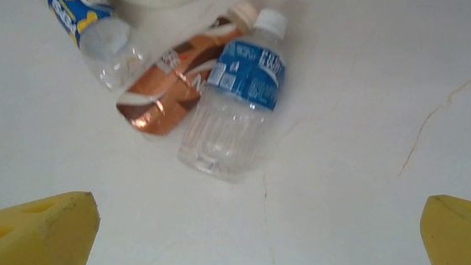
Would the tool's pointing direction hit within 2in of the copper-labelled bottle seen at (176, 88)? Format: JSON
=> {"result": false}
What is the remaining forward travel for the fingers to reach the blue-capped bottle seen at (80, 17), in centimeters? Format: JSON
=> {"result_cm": 26.7}
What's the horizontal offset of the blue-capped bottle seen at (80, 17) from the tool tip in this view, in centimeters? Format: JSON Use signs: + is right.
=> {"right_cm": -18.4}
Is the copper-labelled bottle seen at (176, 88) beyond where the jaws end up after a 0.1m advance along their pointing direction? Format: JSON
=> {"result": true}
